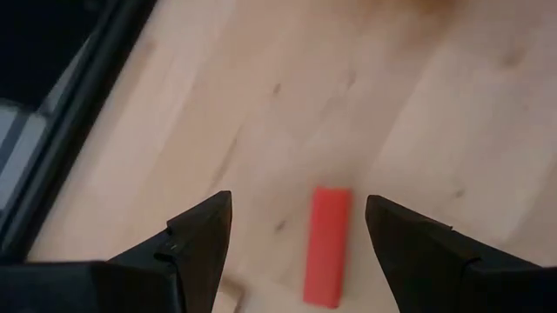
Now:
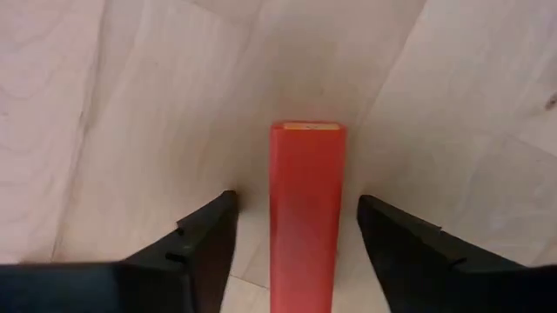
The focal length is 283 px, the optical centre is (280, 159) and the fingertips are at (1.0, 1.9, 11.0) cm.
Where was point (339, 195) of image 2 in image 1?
[344, 231]
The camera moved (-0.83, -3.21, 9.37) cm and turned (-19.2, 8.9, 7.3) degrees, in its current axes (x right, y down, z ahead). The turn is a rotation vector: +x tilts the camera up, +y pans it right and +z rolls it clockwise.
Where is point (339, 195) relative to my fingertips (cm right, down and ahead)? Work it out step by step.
In image 1: (344, 231)
Lens distortion: small
Without the rotation = (344, 231) rotated by (19.2, -8.9, -7.3) degrees = (300, 129)
Shift in y = 129 - 195 = -66 px
Pixels from centre = 129 - 159 = -30 px
Depth = (focal length × move down - pixels from centre × move ahead) / shift = (283 × (-3.21) - (-30) × 9.37) / (-66) = (-908.43 - (-281.1)) / (-66) = -627.33 / (-66) = 9.5 cm
Right of the camera = (x - centre x) × depth / focal length = (339 - 280) × 9.5 / 283 = 2.0 cm
Down from the camera = (y - centre y) × depth / focal length = (195 - 159) × 9.5 / 283 = 1.2 cm
Offset = (right, down, depth) - fingertips = (2.0, 1.2, 9.5) - (1.0, 1.9, 11.0) = (1.0, -0.7, -1.5) cm
Would closing now pinch that exact spot? maybe
